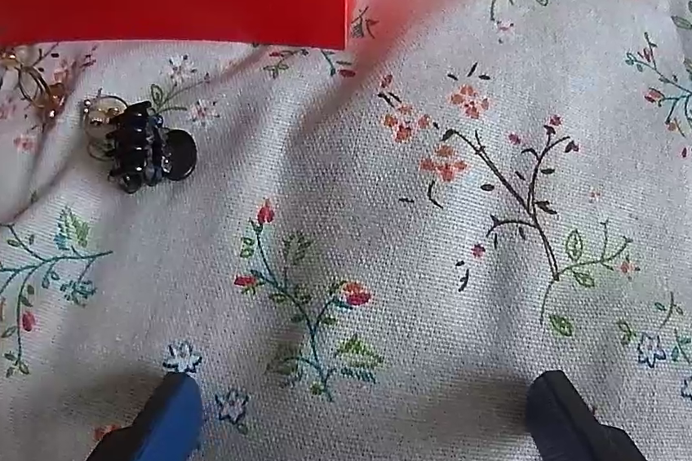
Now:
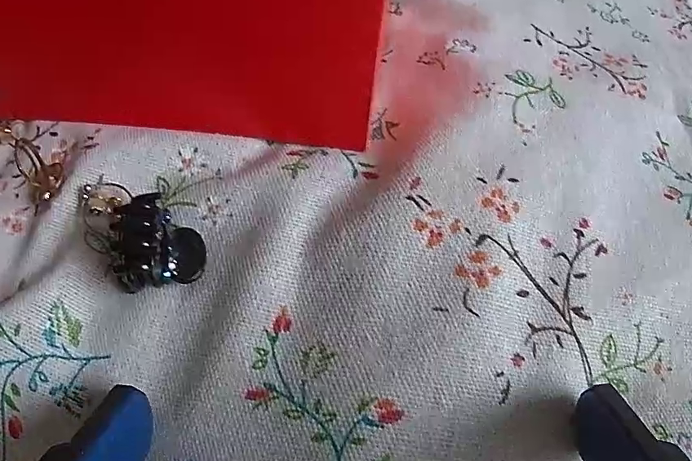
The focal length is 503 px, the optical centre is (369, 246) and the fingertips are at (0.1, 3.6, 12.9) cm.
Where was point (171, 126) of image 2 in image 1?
[163, 37]
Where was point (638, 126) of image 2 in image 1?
[625, 26]
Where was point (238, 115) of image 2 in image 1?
[223, 24]
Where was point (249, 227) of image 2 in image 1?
[235, 126]
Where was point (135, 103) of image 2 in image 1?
[126, 21]
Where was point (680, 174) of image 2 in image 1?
[666, 76]
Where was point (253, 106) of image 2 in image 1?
[236, 16]
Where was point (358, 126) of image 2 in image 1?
[336, 28]
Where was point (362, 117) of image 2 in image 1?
[339, 20]
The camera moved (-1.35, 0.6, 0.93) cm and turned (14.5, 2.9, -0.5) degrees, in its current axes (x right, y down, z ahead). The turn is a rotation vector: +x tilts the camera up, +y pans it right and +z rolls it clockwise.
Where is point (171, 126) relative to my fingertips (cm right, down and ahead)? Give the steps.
Match in image 1: (163, 37)
Lens distortion: too large to triangulate
Depth: about 14.3 cm
Right of the camera: about -6.1 cm
Down from the camera: about -3.7 cm
Offset = (right, down, depth) - fingertips = (-6.1, -3.7, 14.3) - (0.1, 3.6, 12.9) = (-6.2, -7.3, 1.4) cm
If I closed now, would that point be between the fingertips? no
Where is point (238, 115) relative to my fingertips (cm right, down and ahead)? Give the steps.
Match in image 1: (223, 24)
Lens distortion: too large to triangulate
Depth: about 13.8 cm
Right of the camera: about -3.8 cm
Down from the camera: about -3.8 cm
Offset = (right, down, depth) - fingertips = (-3.8, -3.8, 13.8) - (0.1, 3.6, 12.9) = (-3.9, -7.4, 0.9) cm
If I closed now, would that point be between the fingertips? no
